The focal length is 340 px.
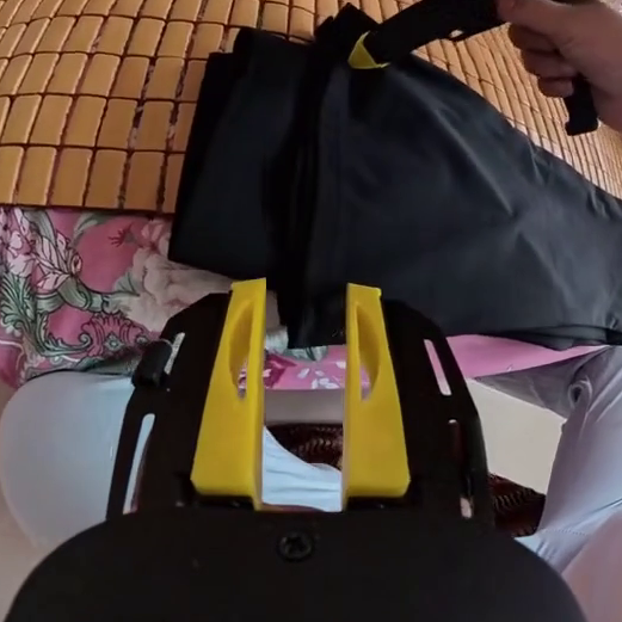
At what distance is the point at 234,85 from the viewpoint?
21.0cm

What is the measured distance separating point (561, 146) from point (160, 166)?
0.562 meters

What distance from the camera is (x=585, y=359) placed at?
0.542 meters

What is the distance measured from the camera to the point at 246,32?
20.5cm

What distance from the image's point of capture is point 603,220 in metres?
0.393

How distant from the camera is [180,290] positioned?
0.738 feet

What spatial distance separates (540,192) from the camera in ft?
1.077

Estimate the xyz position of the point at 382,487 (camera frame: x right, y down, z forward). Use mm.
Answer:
(15, 37, 64)

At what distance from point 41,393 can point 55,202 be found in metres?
0.142

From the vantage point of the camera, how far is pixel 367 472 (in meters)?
0.067

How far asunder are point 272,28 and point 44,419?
1.272 feet

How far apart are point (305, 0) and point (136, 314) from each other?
0.359 meters

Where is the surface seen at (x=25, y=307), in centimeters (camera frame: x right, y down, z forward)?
(-20.9, 0.2, 19.4)

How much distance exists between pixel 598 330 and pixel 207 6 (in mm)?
605

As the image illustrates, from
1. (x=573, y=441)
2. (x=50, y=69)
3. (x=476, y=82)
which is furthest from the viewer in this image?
(x=573, y=441)

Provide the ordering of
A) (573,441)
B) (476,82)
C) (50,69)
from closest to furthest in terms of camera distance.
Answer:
(50,69) → (476,82) → (573,441)

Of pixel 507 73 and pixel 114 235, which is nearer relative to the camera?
pixel 114 235

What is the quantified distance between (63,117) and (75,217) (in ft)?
0.284

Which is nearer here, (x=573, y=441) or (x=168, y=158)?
(x=168, y=158)

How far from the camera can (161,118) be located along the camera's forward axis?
0.222m

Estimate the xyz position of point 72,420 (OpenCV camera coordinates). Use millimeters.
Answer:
(-168, 81, 197)

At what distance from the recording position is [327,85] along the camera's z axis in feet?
0.720

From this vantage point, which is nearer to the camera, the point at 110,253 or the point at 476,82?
the point at 110,253
